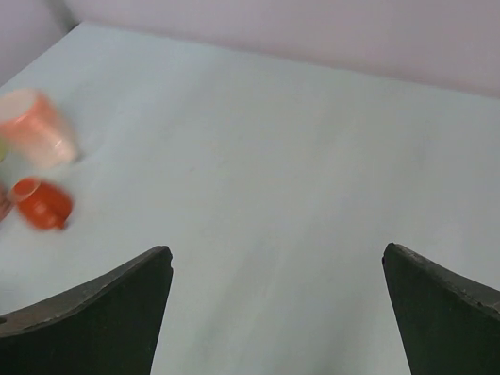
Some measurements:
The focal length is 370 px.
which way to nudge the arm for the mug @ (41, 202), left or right left
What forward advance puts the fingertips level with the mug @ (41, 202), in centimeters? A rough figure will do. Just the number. 22
